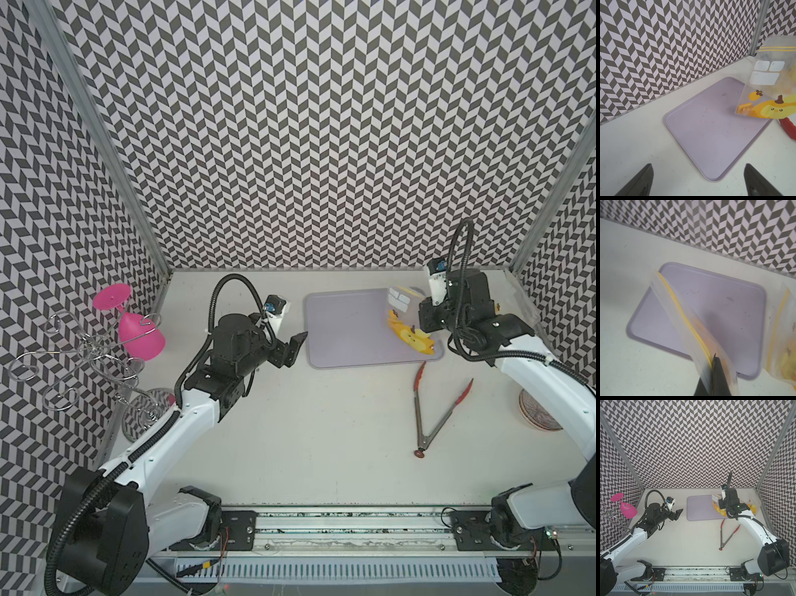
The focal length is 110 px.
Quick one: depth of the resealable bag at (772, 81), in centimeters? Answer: 26.6 centimetres
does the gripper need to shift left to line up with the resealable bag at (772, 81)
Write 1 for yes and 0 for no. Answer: 0
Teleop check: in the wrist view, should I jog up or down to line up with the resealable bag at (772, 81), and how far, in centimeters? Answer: Up 1.1 centimetres
